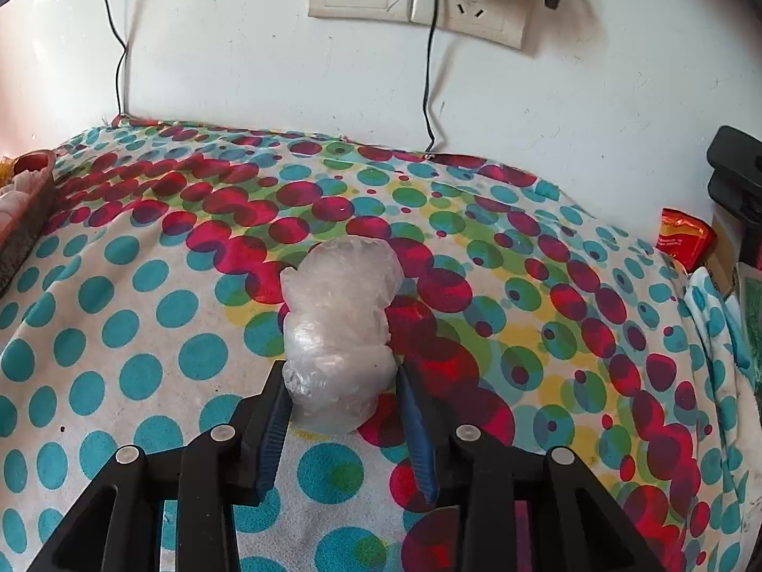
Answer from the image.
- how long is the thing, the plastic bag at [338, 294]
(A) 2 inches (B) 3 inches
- B
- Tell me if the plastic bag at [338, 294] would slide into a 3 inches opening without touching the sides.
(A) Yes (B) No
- A
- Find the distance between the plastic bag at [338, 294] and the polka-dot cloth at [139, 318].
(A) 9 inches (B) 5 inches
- B
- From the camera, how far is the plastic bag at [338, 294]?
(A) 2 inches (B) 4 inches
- B
